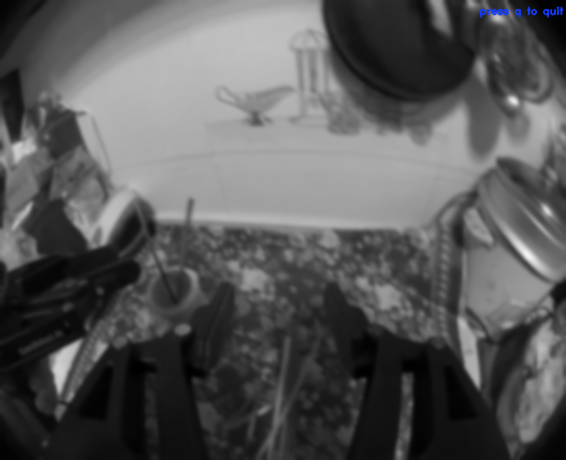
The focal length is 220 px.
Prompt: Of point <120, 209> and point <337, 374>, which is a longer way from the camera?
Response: Farther: point <120, 209>

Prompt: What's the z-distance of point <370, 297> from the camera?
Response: Looks like 14.2 inches.

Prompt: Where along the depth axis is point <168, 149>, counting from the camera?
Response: It's about 15.6 inches away.

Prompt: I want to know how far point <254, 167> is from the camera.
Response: 15.7 inches.

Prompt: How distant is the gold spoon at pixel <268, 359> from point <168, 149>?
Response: They're about 17.3 inches apart.

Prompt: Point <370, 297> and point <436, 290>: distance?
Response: 5.3 inches or so.

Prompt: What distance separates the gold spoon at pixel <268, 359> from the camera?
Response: That's 11.8 inches.

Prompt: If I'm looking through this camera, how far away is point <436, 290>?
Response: The depth is 12.3 inches.

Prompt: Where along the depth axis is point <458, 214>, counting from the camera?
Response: Point <458, 214> sits about 14.0 inches away.

